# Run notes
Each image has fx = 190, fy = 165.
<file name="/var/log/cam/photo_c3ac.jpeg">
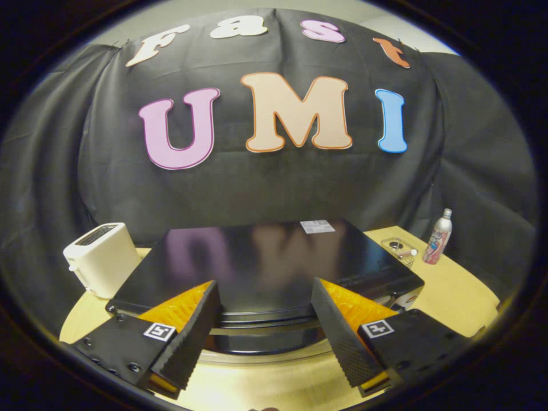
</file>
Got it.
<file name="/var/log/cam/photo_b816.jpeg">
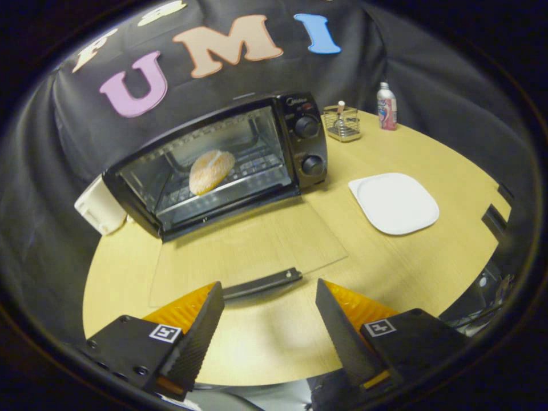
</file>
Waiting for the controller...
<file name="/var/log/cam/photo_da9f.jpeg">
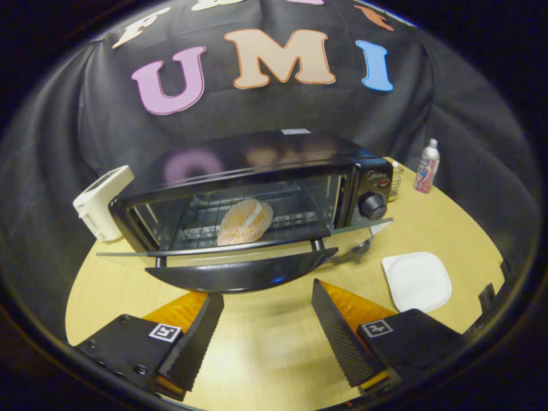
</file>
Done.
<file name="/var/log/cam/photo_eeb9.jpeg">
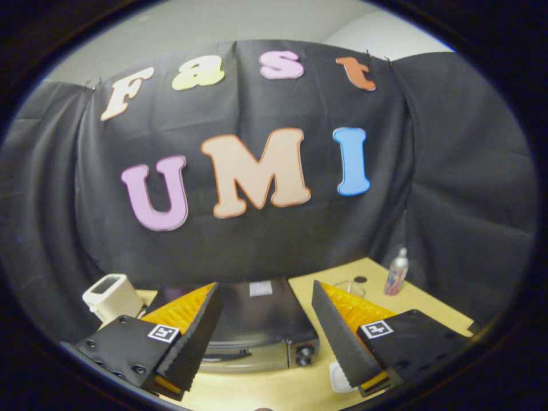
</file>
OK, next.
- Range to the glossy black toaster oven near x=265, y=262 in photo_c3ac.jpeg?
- Roughly 20.4 cm.
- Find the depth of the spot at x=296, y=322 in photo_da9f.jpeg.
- Roughly 20.3 cm.
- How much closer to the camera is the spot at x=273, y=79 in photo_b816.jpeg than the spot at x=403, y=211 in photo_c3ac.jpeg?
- 15.3 cm.
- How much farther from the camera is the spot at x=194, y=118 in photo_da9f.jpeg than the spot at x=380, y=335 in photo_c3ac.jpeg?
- 48.1 cm.
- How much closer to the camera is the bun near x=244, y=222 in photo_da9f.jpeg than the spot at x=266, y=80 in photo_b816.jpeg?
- 33.4 cm.
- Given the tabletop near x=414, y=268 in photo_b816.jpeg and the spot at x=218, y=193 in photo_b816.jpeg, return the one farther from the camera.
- The spot at x=218, y=193 in photo_b816.jpeg.
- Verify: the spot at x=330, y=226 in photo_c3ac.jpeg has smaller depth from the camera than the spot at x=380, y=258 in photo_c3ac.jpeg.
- No.
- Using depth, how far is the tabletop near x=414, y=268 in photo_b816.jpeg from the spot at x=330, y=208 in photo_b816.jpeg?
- Roughly 17.3 cm.
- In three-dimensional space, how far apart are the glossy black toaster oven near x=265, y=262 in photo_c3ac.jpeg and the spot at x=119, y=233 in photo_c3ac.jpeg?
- Roughly 42.5 cm.
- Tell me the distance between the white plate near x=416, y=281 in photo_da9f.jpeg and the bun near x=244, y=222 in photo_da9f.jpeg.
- Roughly 29.7 cm.
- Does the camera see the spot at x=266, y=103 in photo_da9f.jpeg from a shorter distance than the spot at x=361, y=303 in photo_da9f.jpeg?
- No.
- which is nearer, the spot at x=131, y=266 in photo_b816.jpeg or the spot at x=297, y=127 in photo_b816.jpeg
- The spot at x=297, y=127 in photo_b816.jpeg.
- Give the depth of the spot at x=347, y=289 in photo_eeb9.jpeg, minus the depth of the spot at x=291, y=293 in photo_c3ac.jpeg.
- 40.5 cm.
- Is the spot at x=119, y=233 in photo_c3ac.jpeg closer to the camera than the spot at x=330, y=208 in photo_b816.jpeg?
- No.
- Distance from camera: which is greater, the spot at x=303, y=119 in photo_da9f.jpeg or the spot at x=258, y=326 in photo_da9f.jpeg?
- The spot at x=303, y=119 in photo_da9f.jpeg.
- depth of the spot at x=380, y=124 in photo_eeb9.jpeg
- Roughly 68.5 cm.
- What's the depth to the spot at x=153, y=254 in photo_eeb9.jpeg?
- Roughly 62.2 cm.
